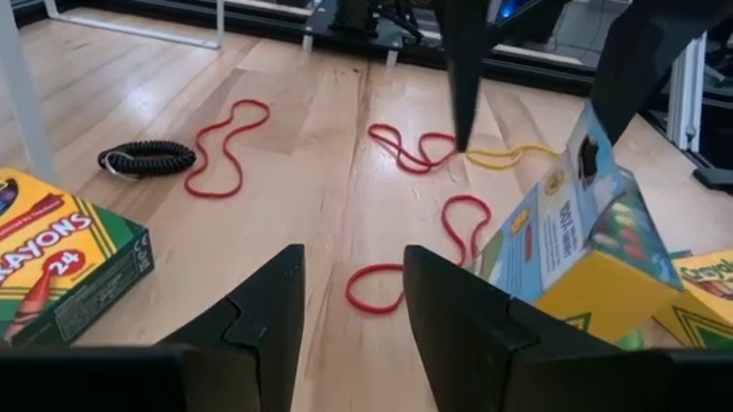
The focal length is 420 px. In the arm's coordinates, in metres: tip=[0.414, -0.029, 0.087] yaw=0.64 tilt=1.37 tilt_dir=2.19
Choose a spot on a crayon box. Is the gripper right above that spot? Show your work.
Crayon box: pixel (697, 318)
Where the gripper would land: below the image
Gap right in the image ≈ 0.193 m
Gap up in the image ≈ 0.067 m
Image right, in the arm's axes = (cos(yaw), sin(yaw)) = (cos(0.64), sin(0.64)) = (0.802, 0.597)
Image up, in the arm's axes = (-sin(yaw), cos(yaw)) = (-0.597, 0.802)
Move = gap right · image right + gap up · image up = 0.193 · (0.802, 0.597) + 0.067 · (-0.597, 0.802) = (0.115, 0.169) m
Target = tip + move = (0.414, -0.029) + (0.115, 0.169) = (0.529, 0.140) m
Length of the move = √(0.115² + 0.169²) = 0.204 m
Lined up (within 0.02 m)? 0.204 ≥ 0.02, so no
